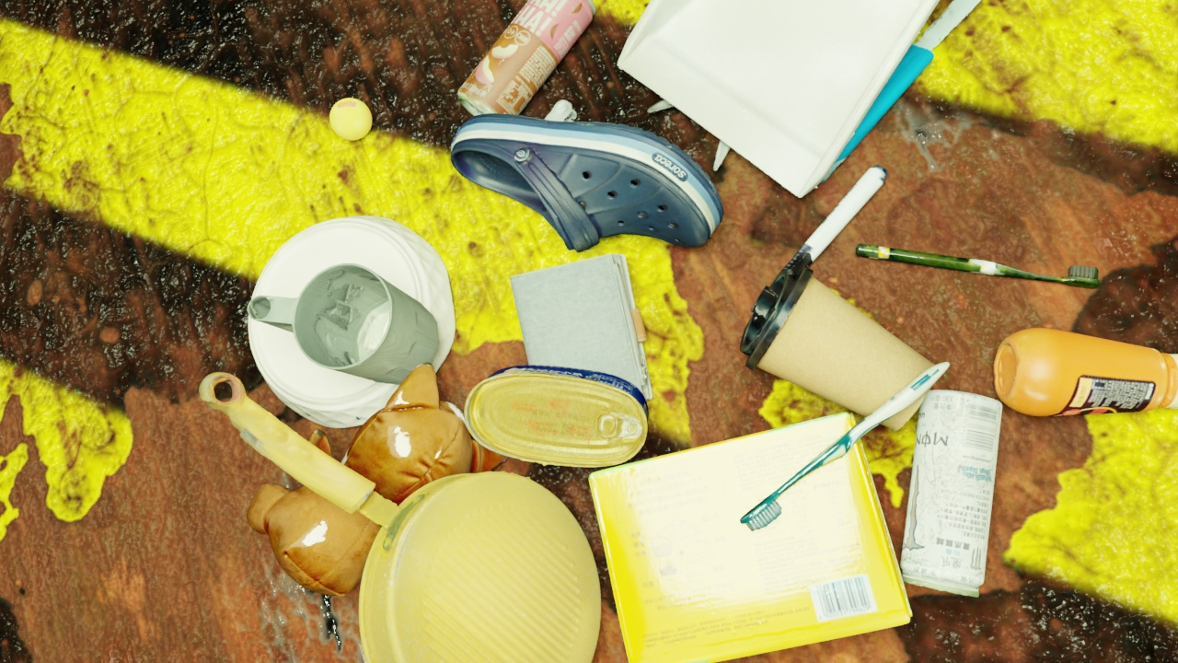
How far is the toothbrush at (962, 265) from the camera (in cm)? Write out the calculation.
Edge pixels: (856, 248), (1097, 278)
Physical size parallel to the image plane ≈ 19.9 cm
Size in the image = √((1097 − 856)² + (278 − 248)²) = 243 px
Focal length ≈ 840 px
Depth = focal length × physical size / size in the image = 840 × 19.9 / 243 = 68.8 cm
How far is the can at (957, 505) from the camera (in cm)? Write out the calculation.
Edge pixels: (965, 391), (940, 591)
Physical size parallel to the image plane ≈ 15.2 cm
Size in the image = √((965 − 940)² + (591 − 391)²) = 202 px
Depth = focal length × physical size / size in the image = 840 × 15.2 / 202 = 63.2 cm
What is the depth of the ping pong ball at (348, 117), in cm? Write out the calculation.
Edge pixels: (351, 97), (351, 141)
Physical size parallel to the image plane ≈ 4.3 cm
Size in the image = 141 − 97 = 44 px
Depth = focal length × physical size / size in the image = 840 × 4.3 / 44 = 82.1 cm
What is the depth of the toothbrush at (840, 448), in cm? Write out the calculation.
Edge pixels: (748, 526), (949, 364)
Physical size parallel to the image plane ≈ 18.8 cm
Size in the image = √((949 − 748)² + (526 − 364)²) = 258 px
Depth = focal length × physical size / size in the image = 840 × 18.8 / 258 = 61.2 cm
